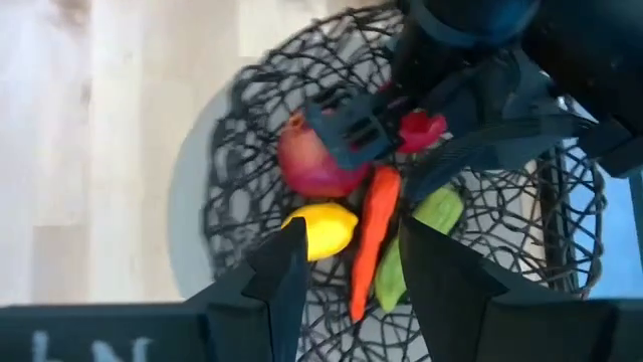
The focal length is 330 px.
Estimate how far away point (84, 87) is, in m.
0.312
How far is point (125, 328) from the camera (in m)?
0.035
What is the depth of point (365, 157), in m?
0.214
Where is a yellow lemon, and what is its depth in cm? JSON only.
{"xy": [320, 230], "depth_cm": 26.2}
